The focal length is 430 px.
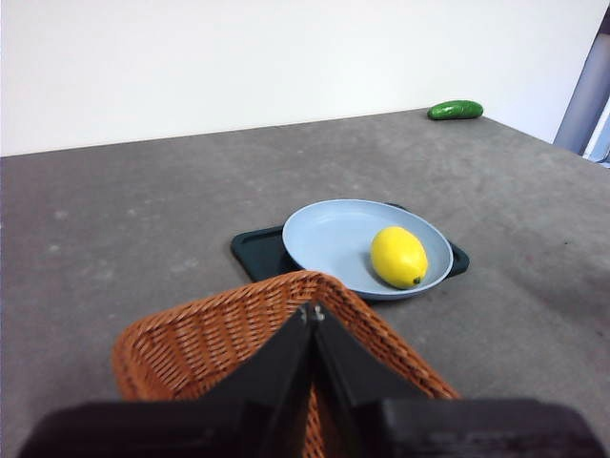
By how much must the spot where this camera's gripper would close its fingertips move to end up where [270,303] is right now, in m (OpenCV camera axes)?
(-0.037, 0.039, 0.250)

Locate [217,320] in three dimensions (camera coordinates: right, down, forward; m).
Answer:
(-0.078, 0.075, 0.357)

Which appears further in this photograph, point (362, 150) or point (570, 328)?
point (362, 150)

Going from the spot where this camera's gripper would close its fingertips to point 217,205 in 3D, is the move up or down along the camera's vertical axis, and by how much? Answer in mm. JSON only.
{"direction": "up", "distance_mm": 60}

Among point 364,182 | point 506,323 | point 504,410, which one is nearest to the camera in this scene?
point 504,410

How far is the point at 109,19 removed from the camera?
2.077ft

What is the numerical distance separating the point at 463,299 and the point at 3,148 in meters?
0.679

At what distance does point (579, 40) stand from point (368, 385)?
1.510 meters

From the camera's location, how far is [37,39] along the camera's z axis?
1.959 feet

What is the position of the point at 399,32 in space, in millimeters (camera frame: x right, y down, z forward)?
(186, -418, 924)

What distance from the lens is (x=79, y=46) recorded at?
630 mm

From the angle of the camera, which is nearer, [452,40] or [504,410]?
[504,410]

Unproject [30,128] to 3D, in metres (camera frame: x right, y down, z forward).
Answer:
(-0.421, -0.152, 0.651)

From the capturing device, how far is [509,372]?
41.0 cm

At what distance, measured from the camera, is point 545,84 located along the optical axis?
1295 millimetres

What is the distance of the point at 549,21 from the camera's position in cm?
113.1

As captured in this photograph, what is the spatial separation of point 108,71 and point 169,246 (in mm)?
337

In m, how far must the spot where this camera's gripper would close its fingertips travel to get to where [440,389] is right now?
0.217

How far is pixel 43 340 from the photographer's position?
0.381m

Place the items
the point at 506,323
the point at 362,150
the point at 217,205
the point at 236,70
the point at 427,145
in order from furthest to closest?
the point at 427,145, the point at 362,150, the point at 236,70, the point at 217,205, the point at 506,323

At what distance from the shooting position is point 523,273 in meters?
0.550

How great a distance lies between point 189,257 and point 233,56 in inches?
16.71

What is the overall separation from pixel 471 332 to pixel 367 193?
300 millimetres

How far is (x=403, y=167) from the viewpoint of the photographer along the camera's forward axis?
0.791 m

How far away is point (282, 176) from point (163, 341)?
1.363 ft

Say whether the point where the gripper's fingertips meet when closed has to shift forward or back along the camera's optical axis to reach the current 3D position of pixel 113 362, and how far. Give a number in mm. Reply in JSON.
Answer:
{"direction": "forward", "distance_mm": 165}

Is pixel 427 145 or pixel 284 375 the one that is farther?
pixel 427 145
